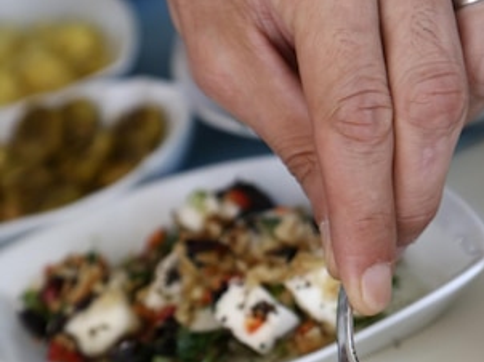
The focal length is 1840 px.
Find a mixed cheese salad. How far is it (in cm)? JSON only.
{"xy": [191, 297], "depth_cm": 65.9}
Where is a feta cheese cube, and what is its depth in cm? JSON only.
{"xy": [254, 316], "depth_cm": 63.7}
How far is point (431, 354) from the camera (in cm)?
62.9
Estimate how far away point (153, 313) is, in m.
0.672
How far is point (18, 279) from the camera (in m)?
0.712
